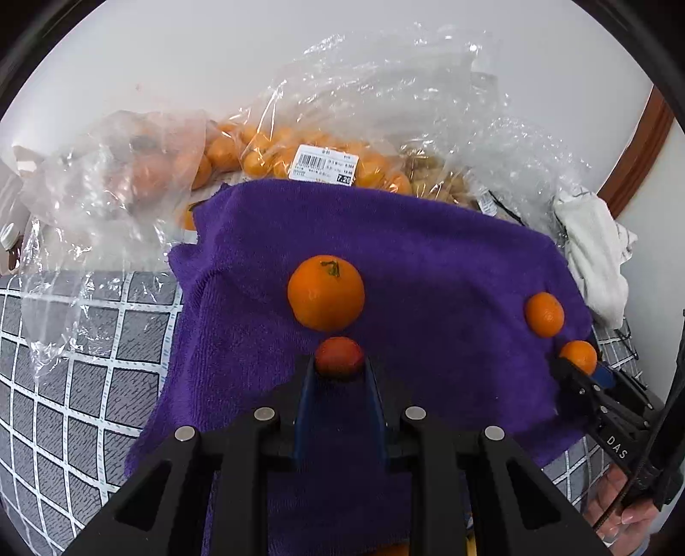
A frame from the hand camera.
### Someone named the side of the loose mandarin seen at column 545, row 314 that the small red fruit seen at column 339, row 355 is on and got it wrong. Which side did they name, right or left?
right

### If the loose mandarin seen at column 545, row 314 rolls and bumps the small red fruit seen at column 339, row 355, does the small red fruit seen at column 339, row 355 get pushed left or right as the camera sees it?
left

